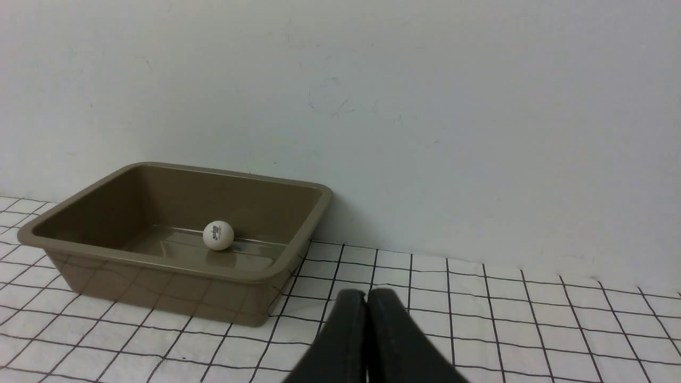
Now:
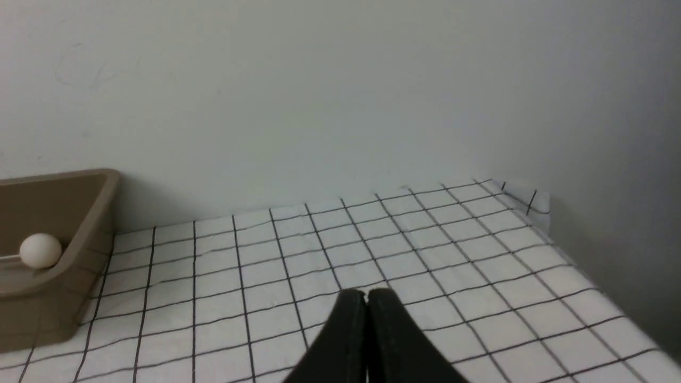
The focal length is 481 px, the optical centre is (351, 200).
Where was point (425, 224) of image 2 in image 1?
[611, 328]
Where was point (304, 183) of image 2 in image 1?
[488, 245]
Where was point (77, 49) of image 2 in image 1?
[330, 85]
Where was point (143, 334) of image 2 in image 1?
hidden
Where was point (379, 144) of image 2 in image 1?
[580, 228]
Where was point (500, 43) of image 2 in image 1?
out of view
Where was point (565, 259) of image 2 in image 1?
out of view
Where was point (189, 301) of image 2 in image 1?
hidden
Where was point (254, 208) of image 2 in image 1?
[431, 252]
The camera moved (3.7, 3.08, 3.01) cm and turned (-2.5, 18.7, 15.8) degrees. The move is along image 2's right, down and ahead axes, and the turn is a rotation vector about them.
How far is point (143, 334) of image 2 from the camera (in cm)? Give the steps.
Match in image 1: hidden, so can't triangulate
Depth ≈ 45.5 cm
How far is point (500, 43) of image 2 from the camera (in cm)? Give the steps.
Match in image 1: out of view, so can't triangulate
Depth ≈ 60.1 cm
